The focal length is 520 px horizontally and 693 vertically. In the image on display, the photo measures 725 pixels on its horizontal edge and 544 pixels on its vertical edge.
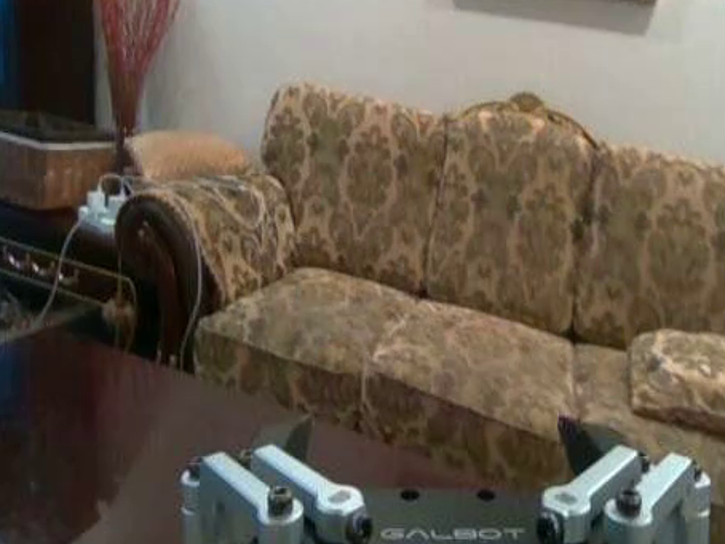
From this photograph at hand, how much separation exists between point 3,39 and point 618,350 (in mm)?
2728

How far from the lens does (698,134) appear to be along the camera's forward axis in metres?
1.840

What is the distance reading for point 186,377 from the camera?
3.779 ft

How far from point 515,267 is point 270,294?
33.27 inches

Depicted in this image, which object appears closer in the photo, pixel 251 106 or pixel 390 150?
pixel 390 150

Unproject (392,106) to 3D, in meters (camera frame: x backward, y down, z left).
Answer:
(-1.996, -0.483, -0.116)

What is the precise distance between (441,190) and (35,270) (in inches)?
58.09

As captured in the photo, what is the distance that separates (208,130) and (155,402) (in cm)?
171.7

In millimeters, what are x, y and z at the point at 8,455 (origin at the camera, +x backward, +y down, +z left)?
(-872, 217, 556)

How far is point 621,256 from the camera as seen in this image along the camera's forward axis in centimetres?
168.0

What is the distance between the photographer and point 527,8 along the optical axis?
6.517 feet

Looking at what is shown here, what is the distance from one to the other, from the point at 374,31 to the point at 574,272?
1133 mm

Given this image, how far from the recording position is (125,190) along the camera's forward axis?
1.916 metres

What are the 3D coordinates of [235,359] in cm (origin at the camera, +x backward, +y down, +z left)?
(-152.5, 18.6, 35.9)

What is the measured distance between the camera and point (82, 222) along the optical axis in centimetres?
188.5

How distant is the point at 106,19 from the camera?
94.22 inches

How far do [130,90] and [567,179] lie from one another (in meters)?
1.982

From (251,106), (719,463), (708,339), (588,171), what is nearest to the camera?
(719,463)

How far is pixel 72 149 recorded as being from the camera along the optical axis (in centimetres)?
196.8

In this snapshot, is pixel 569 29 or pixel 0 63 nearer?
pixel 569 29

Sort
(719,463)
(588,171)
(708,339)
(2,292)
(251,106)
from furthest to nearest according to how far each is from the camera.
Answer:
1. (251,106)
2. (2,292)
3. (588,171)
4. (708,339)
5. (719,463)

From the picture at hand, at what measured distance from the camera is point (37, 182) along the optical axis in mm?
1910

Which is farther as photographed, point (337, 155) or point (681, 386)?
point (337, 155)
